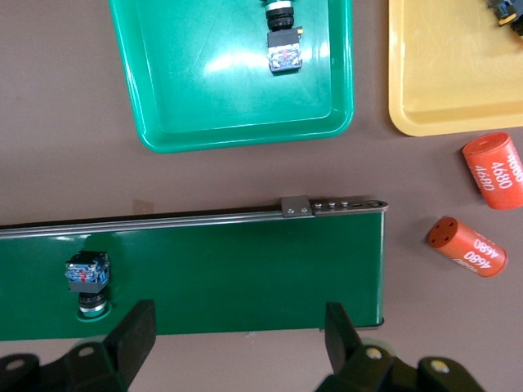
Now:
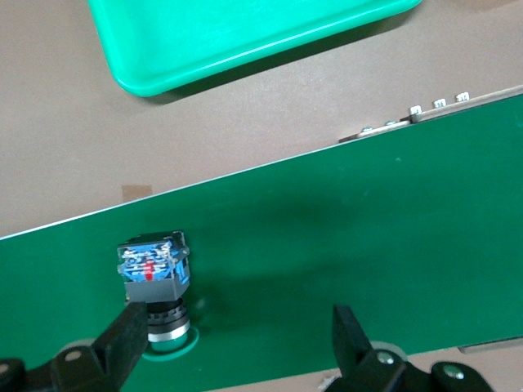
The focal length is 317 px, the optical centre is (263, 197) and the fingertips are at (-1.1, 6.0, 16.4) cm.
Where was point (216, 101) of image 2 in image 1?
[206, 158]
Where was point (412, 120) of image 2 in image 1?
[314, 214]
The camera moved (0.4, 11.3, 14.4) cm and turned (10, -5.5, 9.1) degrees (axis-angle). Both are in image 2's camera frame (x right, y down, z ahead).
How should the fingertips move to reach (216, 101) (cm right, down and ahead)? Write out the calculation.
In image 1: (206, 158)
Lens distortion: small
Corrected for the turn = (206, 158) rotated by (-10, 5.5, -9.1) degrees = (236, 220)
Shift in y = 220 − 101 = 119 px
Pixels from centre = 220 − 197 = 23 px
Depth = (focal length × move down − pixels from centre × move ahead) ÷ shift = (317 × 11.3 − 23 × 14.4) ÷ 119 = (3582.1 − 331.2) ÷ 119 = 3250.9 ÷ 119 = 27.3 cm
Right of the camera = (x − centre x) × depth ÷ focal length = (216 − 263) × 27.3 ÷ 317 = -4.0 cm
Down from the camera = (y − centre y) × depth ÷ focal length = (101 − 197) × 27.3 ÷ 317 = -8.3 cm
From the fingertips = (right, down, depth) − fingertips = (-4.0, -8.3, 27.3) − (-1.1, 6.0, 16.4) = (-2.9, -14.3, 10.9) cm
Between the fingers? no
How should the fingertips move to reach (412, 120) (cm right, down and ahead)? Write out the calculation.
In image 1: (314, 214)
Lens distortion: small
Corrected for the turn = (314, 214) rotated by (-10, 5.5, -9.1) degrees = (354, 260)
Shift in y = 260 − 120 = 140 px
Pixels from centre = 260 − 197 = 63 px
Depth = (focal length × move down − pixels from centre × move ahead) ÷ shift = (317 × 11.3 − 63 × 14.4) ÷ 140 = (3582.1 − 907.2) ÷ 140 = 2674.9 ÷ 140 = 19.1 cm
Right of the camera = (x − centre x) × depth ÷ focal length = (412 − 263) × 19.1 ÷ 317 = 9.0 cm
Down from the camera = (y − centre y) × depth ÷ focal length = (120 − 197) × 19.1 ÷ 317 = -4.6 cm
From the fingertips = (right, down, depth) − fingertips = (9.0, -4.6, 19.1) − (-1.1, 6.0, 16.4) = (10.1, -10.6, 2.7) cm
Between the fingers? no
